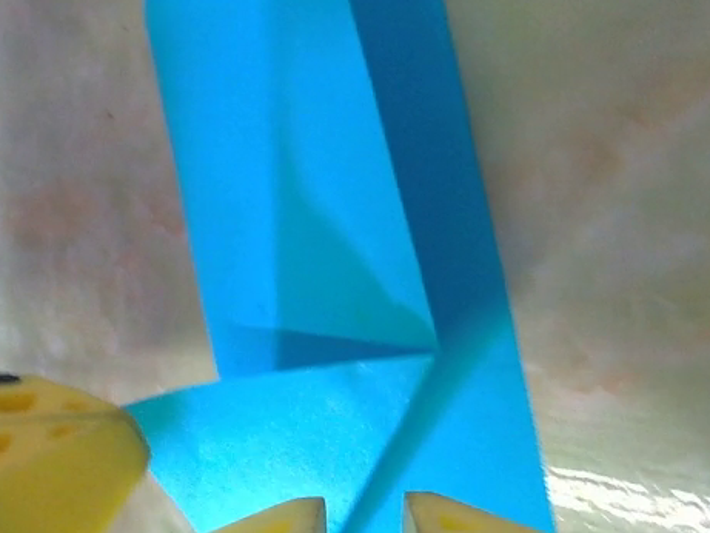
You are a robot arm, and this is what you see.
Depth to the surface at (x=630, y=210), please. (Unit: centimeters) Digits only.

10.3

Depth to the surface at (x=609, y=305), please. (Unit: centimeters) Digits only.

10.8

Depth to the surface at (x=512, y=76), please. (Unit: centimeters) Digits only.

11.3

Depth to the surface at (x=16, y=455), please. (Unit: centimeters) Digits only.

11.4

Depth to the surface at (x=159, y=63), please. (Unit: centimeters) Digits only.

18.2

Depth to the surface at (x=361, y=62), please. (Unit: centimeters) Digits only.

13.0

